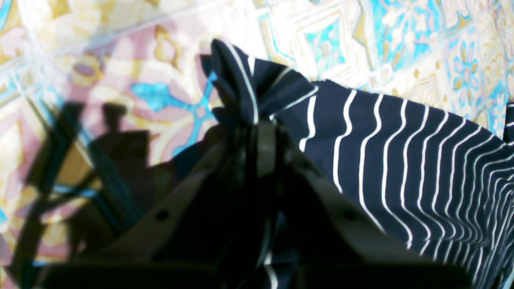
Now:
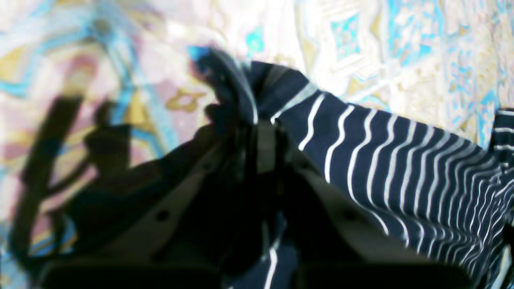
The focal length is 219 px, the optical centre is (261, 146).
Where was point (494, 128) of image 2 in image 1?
[506, 123]
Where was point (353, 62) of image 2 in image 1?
[337, 73]
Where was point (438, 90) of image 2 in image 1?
[441, 90]
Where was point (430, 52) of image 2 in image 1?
[428, 50]
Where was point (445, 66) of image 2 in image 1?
[446, 62]
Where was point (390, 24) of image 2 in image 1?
[377, 26]
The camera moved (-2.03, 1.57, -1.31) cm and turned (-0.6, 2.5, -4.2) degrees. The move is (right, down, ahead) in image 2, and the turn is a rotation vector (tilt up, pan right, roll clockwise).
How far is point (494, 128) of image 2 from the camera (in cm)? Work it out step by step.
Same point in image 1: (506, 123)
Lens distortion: too large to triangulate
Depth ≈ 35.4 cm
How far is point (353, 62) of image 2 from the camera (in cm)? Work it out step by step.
Same point in image 1: (337, 73)
Lens distortion: small
Corrected for the turn = (337, 73) rotated by (0.6, -2.5, 4.2) degrees = (332, 77)
Disparity in x = 332 - 353 = -21 px
Pixels from centre = 332 - 261 = 71 px
Depth = (focal length · move right - pixels from centre · move ahead) / disparity = (219 · (-2.03) - 71 · (-1.31)) / (-21) = (-444.57 - (-93.01)) / (-21) = -351.56 / (-21) = 16.7 cm
